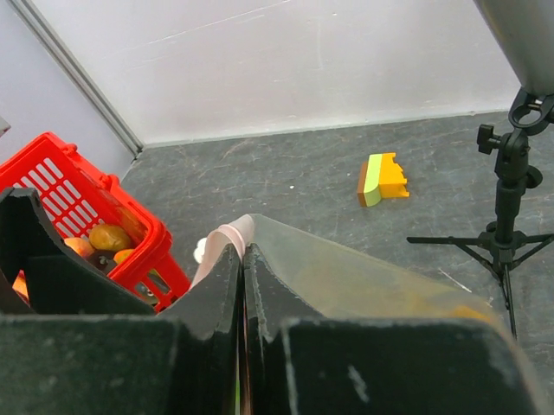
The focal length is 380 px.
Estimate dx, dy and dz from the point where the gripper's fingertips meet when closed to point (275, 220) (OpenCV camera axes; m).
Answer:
(0.011, 0.004, 0.453)

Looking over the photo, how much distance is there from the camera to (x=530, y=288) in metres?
0.42

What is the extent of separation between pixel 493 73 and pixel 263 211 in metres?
0.41

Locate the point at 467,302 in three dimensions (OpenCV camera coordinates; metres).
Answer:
(0.204, 0.102, 0.420)

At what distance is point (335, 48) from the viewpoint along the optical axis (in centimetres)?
63.2

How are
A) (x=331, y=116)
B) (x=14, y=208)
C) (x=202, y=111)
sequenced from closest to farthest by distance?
1. (x=14, y=208)
2. (x=331, y=116)
3. (x=202, y=111)

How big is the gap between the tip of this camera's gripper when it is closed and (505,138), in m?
0.25

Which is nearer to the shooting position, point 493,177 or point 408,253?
point 408,253

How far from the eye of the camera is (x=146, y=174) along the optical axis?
2.826ft

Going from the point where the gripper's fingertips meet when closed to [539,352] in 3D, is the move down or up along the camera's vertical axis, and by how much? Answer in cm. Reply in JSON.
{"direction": "down", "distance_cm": 12.3}

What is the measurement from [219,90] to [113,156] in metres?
0.38

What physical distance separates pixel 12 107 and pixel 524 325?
3.017 feet

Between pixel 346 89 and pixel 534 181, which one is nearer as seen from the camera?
pixel 534 181

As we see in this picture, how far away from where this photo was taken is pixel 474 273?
1.480 feet

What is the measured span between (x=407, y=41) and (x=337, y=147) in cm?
19.7

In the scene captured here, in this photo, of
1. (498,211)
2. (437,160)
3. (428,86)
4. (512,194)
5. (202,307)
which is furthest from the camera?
(428,86)

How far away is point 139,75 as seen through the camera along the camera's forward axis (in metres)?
0.81

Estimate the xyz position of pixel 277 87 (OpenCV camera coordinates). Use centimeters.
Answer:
(0.0, -23.1, 72.4)

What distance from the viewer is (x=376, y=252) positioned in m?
0.51

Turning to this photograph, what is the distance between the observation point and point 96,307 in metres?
0.23

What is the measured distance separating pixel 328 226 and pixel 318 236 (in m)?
0.02

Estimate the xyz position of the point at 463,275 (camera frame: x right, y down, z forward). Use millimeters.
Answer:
(217, 79, 455)

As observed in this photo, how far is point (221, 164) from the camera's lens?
0.78 metres

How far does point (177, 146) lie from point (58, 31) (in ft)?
1.16

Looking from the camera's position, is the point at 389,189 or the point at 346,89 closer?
the point at 389,189

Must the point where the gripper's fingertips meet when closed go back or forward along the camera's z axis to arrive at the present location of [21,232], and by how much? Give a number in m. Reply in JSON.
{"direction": "forward", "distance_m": 0.062}

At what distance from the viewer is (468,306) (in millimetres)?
412
